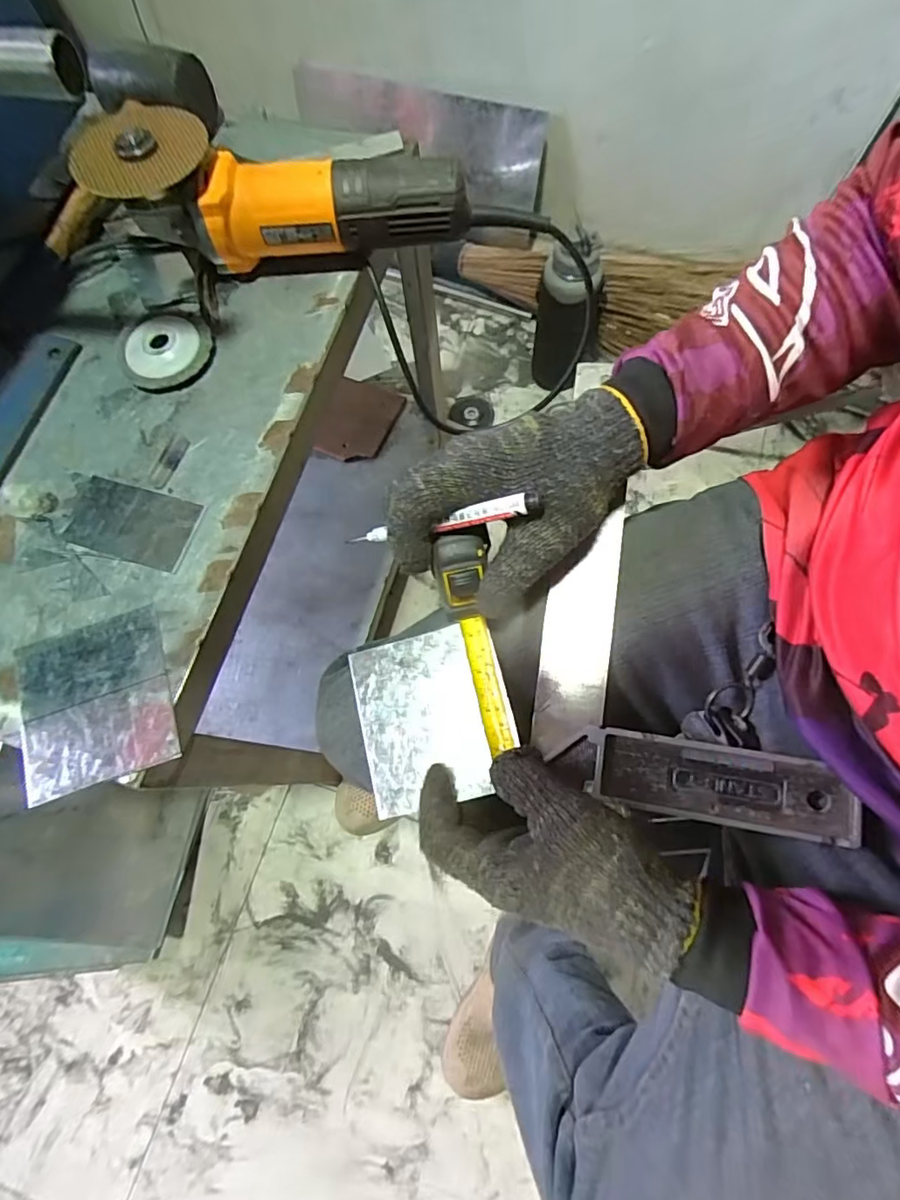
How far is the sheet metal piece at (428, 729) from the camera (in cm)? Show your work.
Endpoints: (373, 646), (414, 818)
Real span ≈ 11.5 cm
Span in pixels = √((414 − 373)² + (818 − 646)²) = 177 px
Focal length ≈ 550 px
Depth = focal length × real span / span in pixels = 550 × 11.5 / 177 = 35.7 cm
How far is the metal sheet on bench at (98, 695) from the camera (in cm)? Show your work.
Endpoints: (21, 729), (169, 681)
Real span ≈ 10.4 cm
Span in pixels = √((169 − 21)² + (729 − 681)²) = 156 px
Depth = focal length × real span / span in pixels = 550 × 10.4 / 156 = 36.7 cm
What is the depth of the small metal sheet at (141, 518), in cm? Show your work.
Endpoints: (71, 506), (191, 537)
Real span ≈ 9.3 cm
Span in pixels = √((191 − 71)² + (537 − 506)²) = 124 px
Depth = focal length × real span / span in pixels = 550 × 9.3 / 124 = 41.2 cm
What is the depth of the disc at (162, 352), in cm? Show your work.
Endpoints: (121, 350), (214, 350)
Real span ≈ 7.6 cm
Span in pixels = 214 − 121 = 93 px
Depth = focal length × real span / span in pixels = 550 × 7.6 / 93 = 44.9 cm
